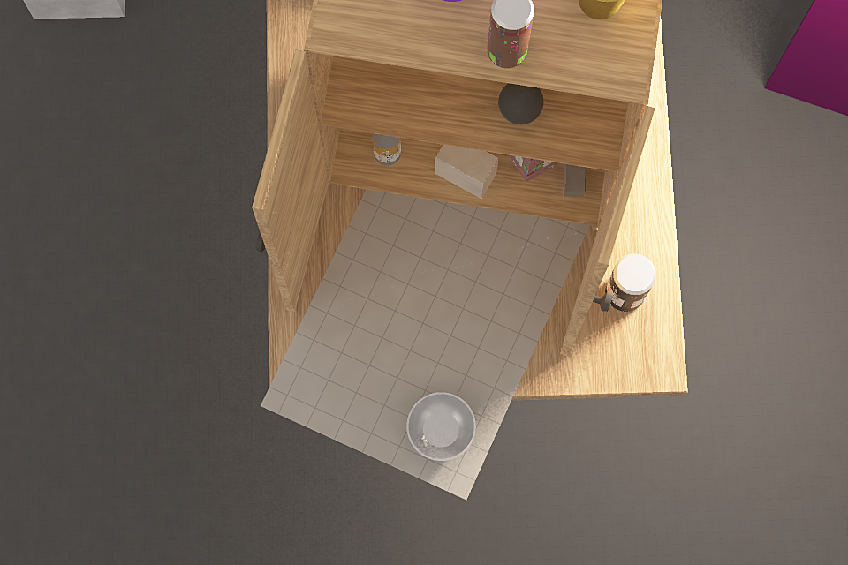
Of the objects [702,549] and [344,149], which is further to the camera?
[702,549]

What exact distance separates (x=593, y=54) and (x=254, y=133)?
1542 millimetres

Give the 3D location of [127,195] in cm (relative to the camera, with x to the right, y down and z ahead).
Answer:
(-64.5, -18.9, 349.6)

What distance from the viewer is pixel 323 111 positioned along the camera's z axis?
238.6cm

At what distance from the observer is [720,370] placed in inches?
134.06

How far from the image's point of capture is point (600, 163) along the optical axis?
2368 millimetres

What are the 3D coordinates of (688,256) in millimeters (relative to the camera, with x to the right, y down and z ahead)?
(571, -56, 3468)

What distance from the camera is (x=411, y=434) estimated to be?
2.527 meters

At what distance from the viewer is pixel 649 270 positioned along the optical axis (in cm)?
249.7

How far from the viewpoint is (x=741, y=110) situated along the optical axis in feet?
11.654

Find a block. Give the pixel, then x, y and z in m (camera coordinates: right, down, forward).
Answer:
[574,181], at (0.246, -0.165, 2.624)

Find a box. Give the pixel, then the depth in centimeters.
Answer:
[466,168], 257.4 centimeters

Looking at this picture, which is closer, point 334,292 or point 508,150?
point 508,150

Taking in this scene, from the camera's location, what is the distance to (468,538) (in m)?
3.314

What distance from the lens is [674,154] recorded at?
352.5cm

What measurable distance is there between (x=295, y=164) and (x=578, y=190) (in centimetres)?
57.1

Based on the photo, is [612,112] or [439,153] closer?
[612,112]

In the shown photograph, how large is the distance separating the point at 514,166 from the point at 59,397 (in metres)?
1.247

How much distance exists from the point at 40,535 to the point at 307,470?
0.565 meters
